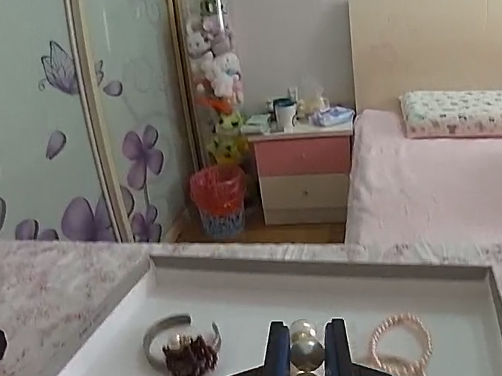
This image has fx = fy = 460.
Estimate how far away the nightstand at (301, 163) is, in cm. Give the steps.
Physical size ≈ 46.4 cm
Edges: (300, 124), (303, 222)
Size in the image = √((303 − 300)² + (222 − 124)²) = 98 px
Distance = focal length × physical size ÷ size in the image = 460 × 46.4 ÷ 98 = 217.8 cm
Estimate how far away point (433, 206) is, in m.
1.25
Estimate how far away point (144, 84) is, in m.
1.90
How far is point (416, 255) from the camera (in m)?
0.47
